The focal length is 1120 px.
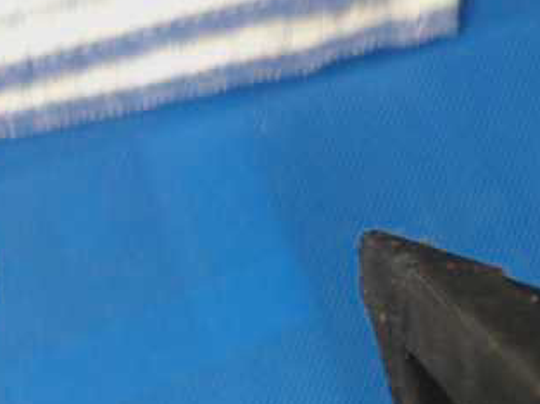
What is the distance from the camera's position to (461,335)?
113mm

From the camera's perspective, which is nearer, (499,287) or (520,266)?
(499,287)

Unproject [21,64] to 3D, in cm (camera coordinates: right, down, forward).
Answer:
(-6.0, -3.3, 26.8)

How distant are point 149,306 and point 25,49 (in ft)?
0.229

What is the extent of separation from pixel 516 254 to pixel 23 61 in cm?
12.6

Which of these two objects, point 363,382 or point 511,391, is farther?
point 363,382

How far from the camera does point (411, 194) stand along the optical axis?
26.9 cm

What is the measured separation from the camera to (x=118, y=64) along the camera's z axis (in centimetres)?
27.0

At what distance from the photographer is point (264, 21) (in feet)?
0.905

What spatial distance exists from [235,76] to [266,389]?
7.5cm

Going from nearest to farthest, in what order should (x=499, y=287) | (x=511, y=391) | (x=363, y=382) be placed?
(x=511, y=391) < (x=499, y=287) < (x=363, y=382)

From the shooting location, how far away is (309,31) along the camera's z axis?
0.906 feet

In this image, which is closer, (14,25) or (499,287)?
(499,287)

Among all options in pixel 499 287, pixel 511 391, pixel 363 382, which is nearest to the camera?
pixel 511 391

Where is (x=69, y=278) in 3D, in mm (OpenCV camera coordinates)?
(-46, 18, 255)

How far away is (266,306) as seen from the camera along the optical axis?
0.847 ft

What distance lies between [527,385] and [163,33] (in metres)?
0.193

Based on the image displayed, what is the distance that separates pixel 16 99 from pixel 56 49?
16mm

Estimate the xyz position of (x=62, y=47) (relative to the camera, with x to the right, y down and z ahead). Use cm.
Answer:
(-5.0, -3.7, 26.9)

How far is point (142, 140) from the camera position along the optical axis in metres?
0.266

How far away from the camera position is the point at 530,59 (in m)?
0.281

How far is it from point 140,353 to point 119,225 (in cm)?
3.0

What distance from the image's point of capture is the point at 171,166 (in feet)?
0.869
